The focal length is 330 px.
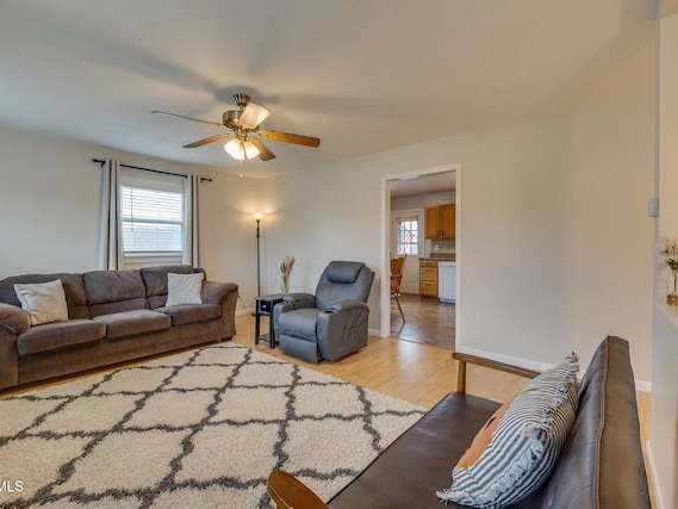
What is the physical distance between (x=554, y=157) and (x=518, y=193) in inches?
16.0

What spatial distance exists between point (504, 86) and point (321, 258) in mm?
3150

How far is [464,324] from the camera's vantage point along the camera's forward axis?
11.5ft

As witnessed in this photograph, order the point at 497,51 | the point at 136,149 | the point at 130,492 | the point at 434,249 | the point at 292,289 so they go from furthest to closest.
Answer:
the point at 434,249 > the point at 292,289 > the point at 136,149 > the point at 497,51 > the point at 130,492

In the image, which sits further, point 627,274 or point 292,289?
point 292,289

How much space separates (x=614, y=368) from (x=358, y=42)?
78.2 inches

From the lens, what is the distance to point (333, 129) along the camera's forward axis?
11.0ft

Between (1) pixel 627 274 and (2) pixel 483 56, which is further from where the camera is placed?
(1) pixel 627 274

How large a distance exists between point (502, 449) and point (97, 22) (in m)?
2.62

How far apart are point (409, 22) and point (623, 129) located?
6.86 feet

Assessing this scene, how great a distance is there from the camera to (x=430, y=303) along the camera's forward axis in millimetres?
6718

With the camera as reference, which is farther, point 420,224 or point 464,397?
point 420,224

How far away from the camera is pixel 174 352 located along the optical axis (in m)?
3.60

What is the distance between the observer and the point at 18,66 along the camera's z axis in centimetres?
220

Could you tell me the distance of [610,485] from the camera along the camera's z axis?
0.51 metres

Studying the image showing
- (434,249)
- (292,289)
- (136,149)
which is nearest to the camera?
(136,149)

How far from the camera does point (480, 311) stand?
3403 mm

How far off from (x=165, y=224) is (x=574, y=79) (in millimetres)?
4810

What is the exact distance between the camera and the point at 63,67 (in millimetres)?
2222

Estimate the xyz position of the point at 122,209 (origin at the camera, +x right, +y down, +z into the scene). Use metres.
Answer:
(-2.72, -0.57, 4.14)

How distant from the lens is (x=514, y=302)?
318cm

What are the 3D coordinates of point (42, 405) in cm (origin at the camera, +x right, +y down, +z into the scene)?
(-213, 109, 237)

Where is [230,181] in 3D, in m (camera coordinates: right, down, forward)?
(-1.78, -1.19, 5.38)
